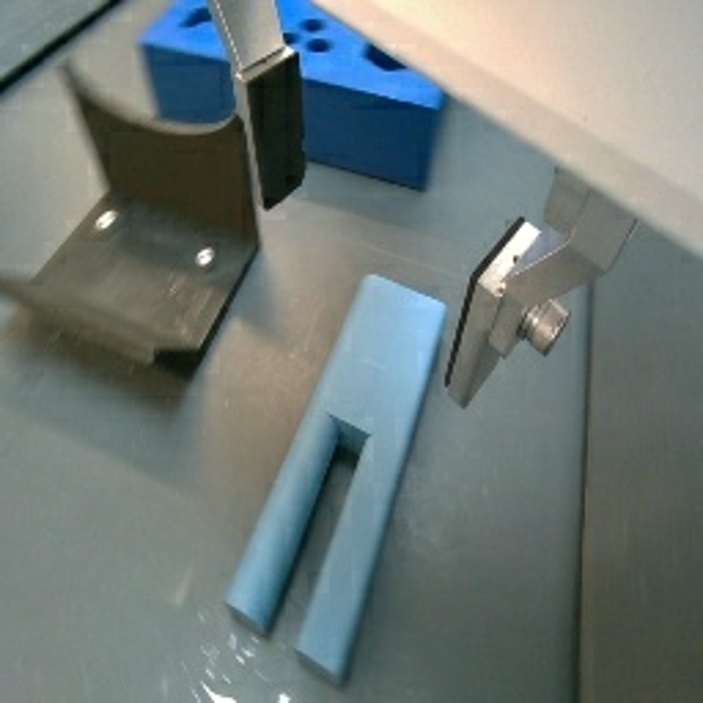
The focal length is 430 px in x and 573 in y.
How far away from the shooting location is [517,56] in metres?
0.067

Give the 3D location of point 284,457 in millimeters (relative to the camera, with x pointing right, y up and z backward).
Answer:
(-30, -40, -217)

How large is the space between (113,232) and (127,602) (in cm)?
18.2

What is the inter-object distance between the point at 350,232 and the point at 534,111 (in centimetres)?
23.1

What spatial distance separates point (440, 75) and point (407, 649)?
0.539 feet

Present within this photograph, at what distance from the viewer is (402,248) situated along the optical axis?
0.288m

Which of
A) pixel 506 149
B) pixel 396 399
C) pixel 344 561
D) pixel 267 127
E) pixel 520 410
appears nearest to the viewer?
pixel 267 127

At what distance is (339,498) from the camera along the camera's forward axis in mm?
207

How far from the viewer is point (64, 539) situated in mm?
197

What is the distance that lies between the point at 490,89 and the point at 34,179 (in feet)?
1.195

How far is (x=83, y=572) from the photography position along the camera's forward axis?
0.190 m

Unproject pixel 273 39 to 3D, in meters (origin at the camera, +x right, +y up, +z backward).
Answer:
(-0.024, 0.078, -0.143)

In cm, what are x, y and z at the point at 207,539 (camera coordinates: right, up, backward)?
(-6.3, -6.5, -19.7)

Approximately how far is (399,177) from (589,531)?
0.212 metres

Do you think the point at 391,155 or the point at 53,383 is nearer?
the point at 53,383

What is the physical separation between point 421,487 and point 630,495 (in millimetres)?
90

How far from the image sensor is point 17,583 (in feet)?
0.615

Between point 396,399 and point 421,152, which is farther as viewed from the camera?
point 421,152

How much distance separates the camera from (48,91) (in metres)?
0.380

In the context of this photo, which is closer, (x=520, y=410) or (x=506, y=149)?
(x=520, y=410)

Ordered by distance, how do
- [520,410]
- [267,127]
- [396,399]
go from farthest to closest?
[520,410] > [396,399] > [267,127]

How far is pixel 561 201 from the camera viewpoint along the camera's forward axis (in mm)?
91

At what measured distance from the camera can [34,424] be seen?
22.5 centimetres
